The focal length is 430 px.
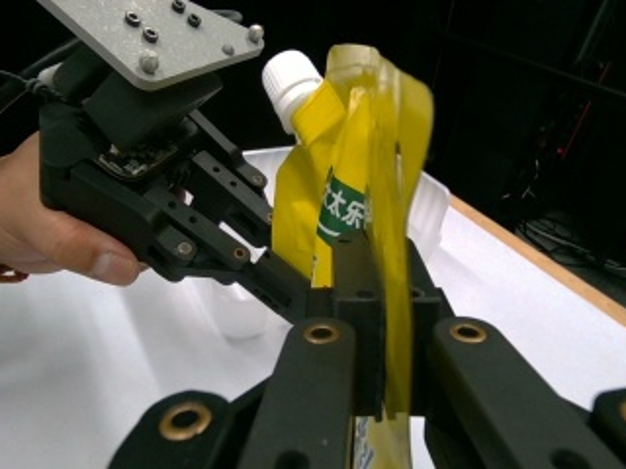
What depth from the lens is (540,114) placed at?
57.76 inches

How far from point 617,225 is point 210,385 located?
5.623ft

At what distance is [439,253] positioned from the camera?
47.1 centimetres

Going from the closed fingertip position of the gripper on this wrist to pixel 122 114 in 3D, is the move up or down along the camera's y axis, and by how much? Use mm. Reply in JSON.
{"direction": "up", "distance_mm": 50}

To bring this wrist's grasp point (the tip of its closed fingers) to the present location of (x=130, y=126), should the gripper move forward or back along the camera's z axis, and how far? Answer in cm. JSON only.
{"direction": "forward", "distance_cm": 4.4}

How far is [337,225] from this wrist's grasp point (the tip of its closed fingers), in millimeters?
18

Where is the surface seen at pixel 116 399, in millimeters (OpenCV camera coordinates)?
(-128, 109, 284)

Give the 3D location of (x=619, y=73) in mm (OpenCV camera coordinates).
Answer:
(1231, -649, 1635)

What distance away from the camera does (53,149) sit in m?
0.158

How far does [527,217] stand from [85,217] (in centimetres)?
200.3

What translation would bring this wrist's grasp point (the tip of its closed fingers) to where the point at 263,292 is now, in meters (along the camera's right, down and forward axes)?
(-0.035, 0.018, 0.068)

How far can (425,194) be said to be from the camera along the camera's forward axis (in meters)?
0.417

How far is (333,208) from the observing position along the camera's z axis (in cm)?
12.4

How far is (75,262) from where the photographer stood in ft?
0.565

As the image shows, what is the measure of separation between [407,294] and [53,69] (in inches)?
6.65

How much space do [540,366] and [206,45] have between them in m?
0.356

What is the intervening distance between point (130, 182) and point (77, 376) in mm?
194

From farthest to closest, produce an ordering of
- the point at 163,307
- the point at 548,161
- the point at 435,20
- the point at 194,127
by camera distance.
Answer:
the point at 548,161
the point at 435,20
the point at 163,307
the point at 194,127

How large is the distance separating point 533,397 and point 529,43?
1611 mm

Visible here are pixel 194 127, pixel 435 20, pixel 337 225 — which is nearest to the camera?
pixel 337 225

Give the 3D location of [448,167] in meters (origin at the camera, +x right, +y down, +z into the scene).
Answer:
(0.532, -0.263, 1.633)

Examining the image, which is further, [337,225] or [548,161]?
[548,161]

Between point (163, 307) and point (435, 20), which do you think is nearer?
point (163, 307)

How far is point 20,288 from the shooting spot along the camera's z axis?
0.350 metres

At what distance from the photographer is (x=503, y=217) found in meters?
1.710

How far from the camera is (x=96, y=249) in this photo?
0.560ft

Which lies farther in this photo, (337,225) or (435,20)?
(435,20)
